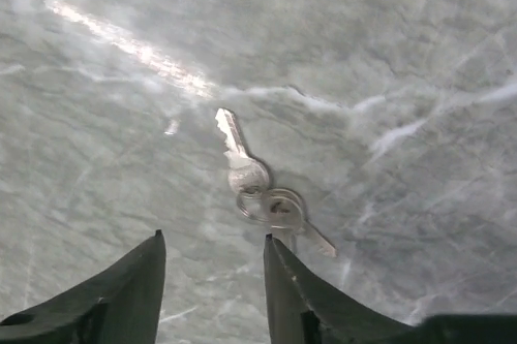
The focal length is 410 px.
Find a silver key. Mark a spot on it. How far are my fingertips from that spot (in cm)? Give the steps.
Where the fingertips would meet: pixel (212, 247), depth ≈ 14.9 cm
Silver key: pixel (250, 179), depth ≈ 17.8 cm
Ahead = object depth - fingertip depth = 17.8 - 14.9 = 2.9 cm
Right of the fingertips ≈ 1.6 cm
Down from the fingertips ≈ -2.6 cm
Distance = √(ahead² + right² + down²) = √(2.9² + 1.6² + (-2.6)²) = 4.2 cm
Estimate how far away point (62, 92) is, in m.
0.194
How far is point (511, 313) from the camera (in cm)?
16.2
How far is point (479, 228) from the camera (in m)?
0.153
